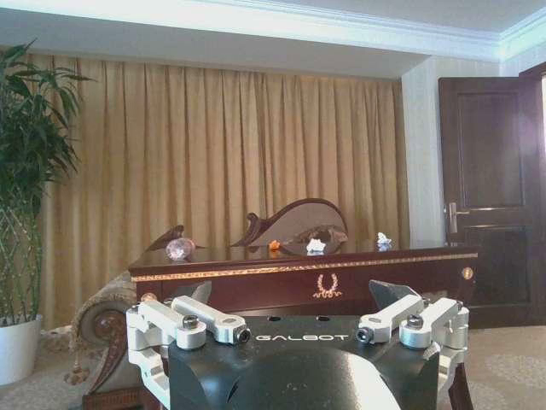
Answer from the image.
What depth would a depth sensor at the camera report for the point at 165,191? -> roughly 2.99 m
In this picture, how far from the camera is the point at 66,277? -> roughly 2.75 m
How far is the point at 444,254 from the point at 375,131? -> roughly 2.67 m
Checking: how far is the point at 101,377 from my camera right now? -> roughly 1.52 m
